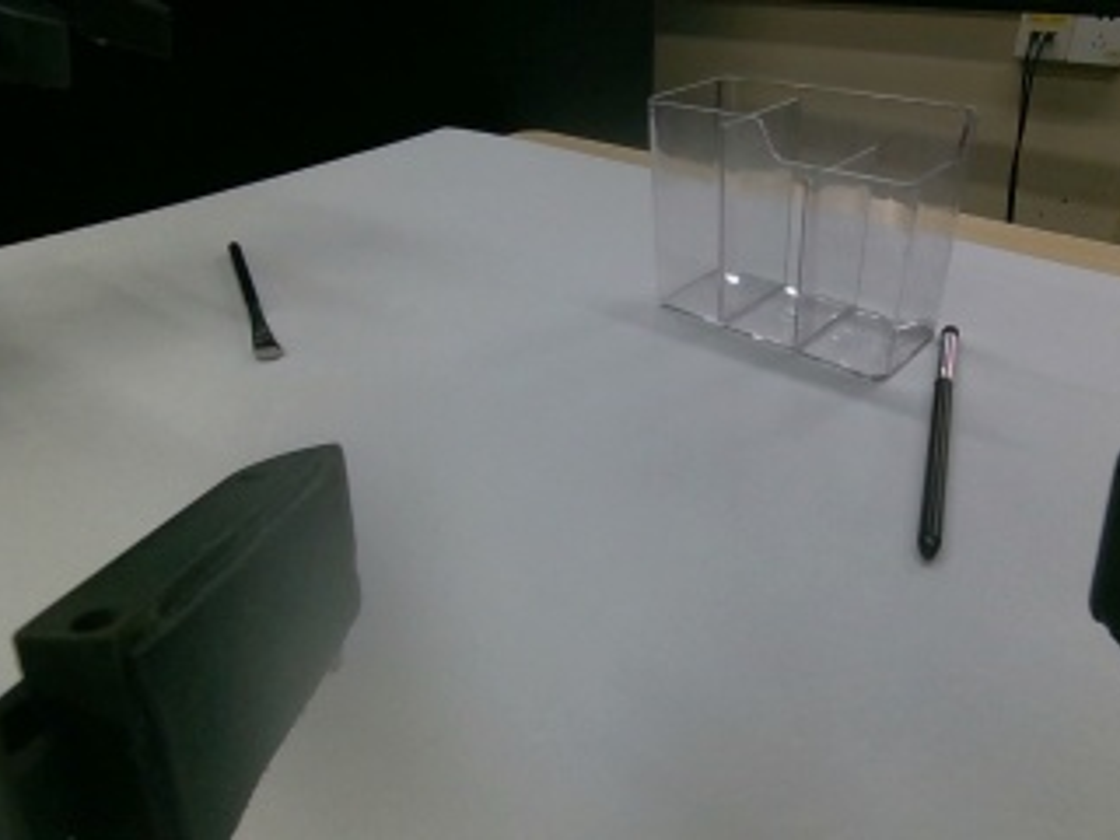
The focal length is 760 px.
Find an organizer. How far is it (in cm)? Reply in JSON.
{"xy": [806, 173], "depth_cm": 29.4}
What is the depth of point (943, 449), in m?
0.274
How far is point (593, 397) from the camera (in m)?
0.322
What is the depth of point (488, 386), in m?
0.332
